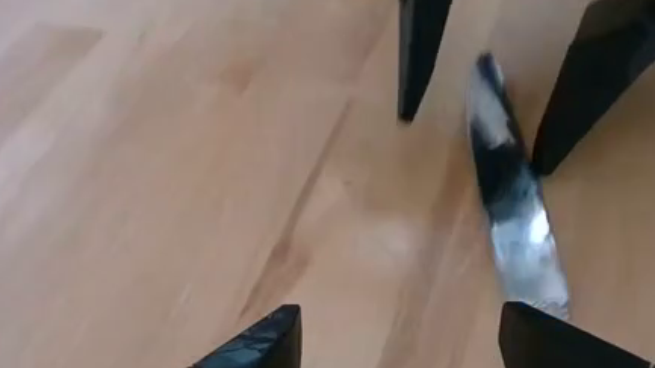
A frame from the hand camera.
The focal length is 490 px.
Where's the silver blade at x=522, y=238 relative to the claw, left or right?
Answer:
right
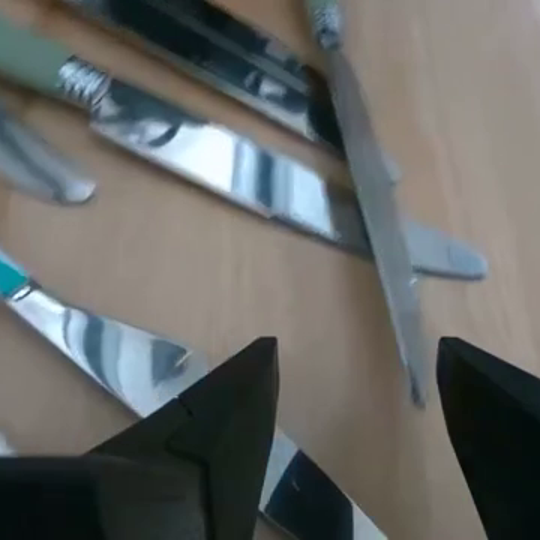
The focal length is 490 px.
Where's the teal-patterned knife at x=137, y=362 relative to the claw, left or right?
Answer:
left
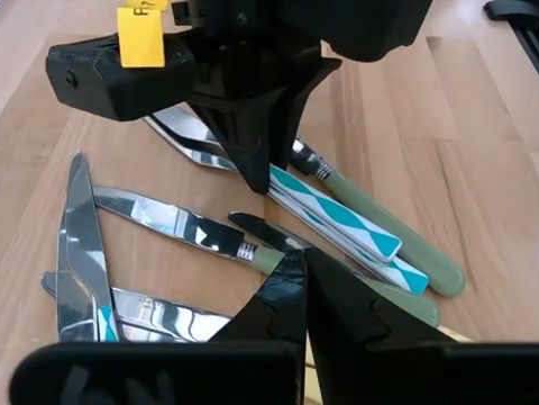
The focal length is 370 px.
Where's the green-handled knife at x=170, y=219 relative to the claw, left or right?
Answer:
left
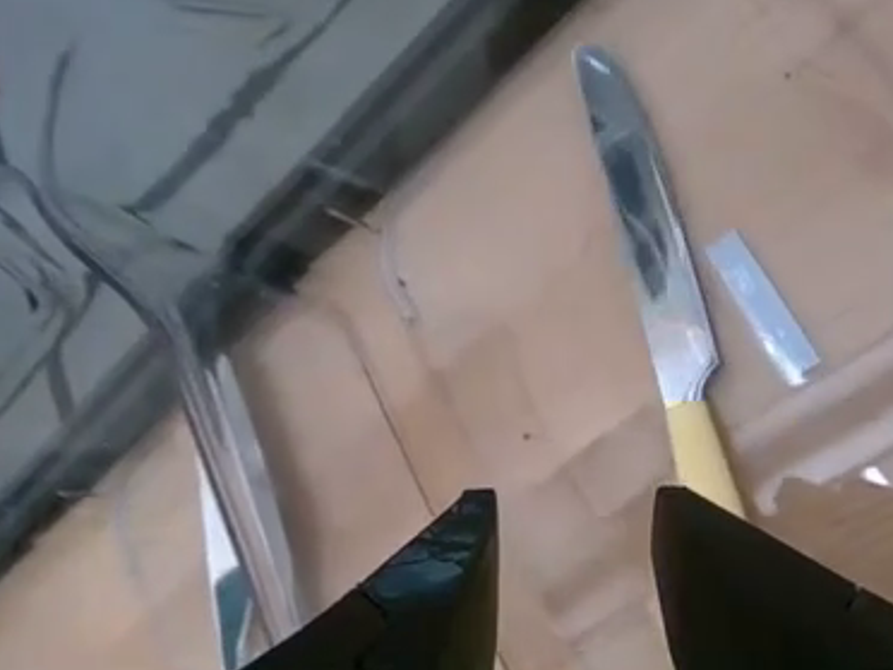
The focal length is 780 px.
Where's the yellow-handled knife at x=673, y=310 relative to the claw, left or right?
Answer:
right
